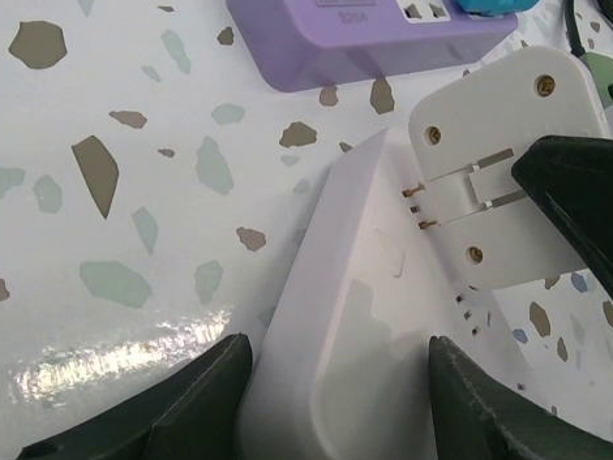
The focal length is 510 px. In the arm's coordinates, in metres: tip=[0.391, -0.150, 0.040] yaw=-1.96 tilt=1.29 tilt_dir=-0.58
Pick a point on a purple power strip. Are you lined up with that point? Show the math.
Purple power strip: pixel (335, 13)
Going straight down, the gripper lands at: (337, 346)
Offset right in the picture ≈ -0.004 m
Offset up in the picture ≈ 0.130 m
Picture right, in the arm's axes = (cos(yaw), sin(yaw)) = (cos(-1.96), sin(-1.96)) = (-0.379, -0.925)
Picture up, in the arm's axes = (-sin(yaw), cos(yaw)) = (0.925, -0.379)
Move = offset right × picture right + offset up × picture up = -0.004 × (-0.379, -0.925) + 0.130 × (0.925, -0.379) = (0.122, -0.046) m
Goal = tip + move = (0.391, -0.150) + (0.122, -0.046) = (0.513, -0.196) m
Distance to move = √(0.122² + (-0.046)²) = 0.130 m
Lined up (within 0.02 m)? 0.130 ≥ 0.02, so no
